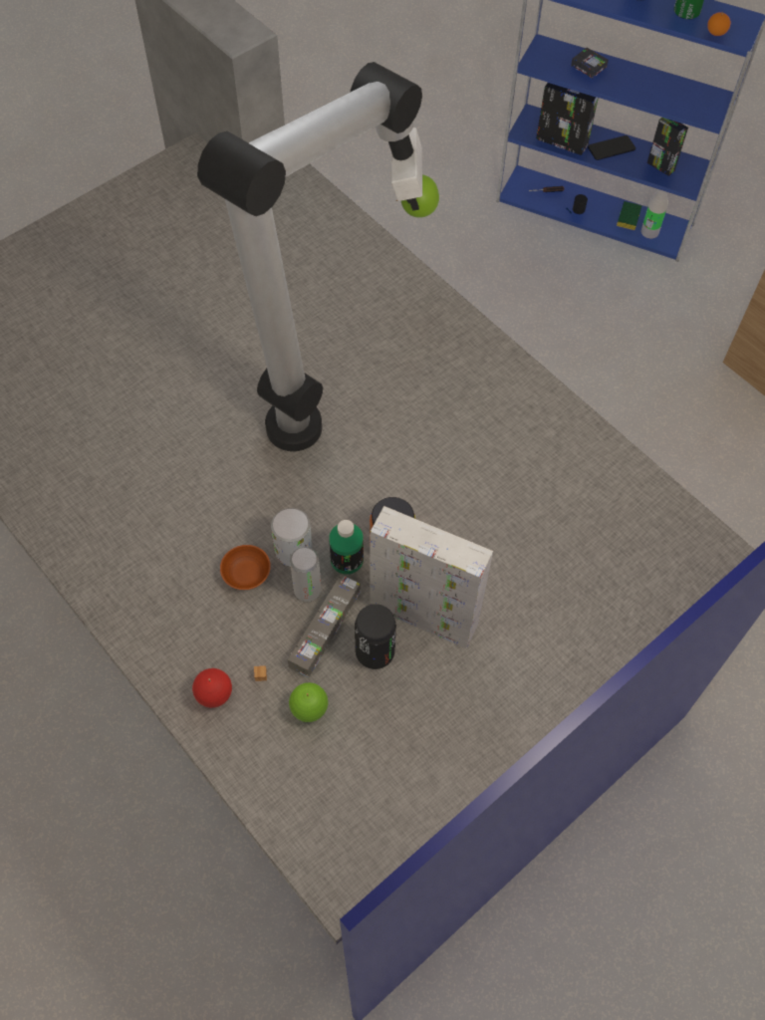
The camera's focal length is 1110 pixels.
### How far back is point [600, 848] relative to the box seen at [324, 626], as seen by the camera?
approximately 0.67 m

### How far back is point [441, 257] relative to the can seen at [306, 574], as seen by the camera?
approximately 1.67 m

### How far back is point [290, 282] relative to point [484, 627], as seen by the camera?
approximately 0.42 m

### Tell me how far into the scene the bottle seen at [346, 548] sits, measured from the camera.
approximately 2.08 m

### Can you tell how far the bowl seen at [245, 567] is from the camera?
approximately 2.17 m

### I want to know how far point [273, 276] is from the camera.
approximately 1.84 m

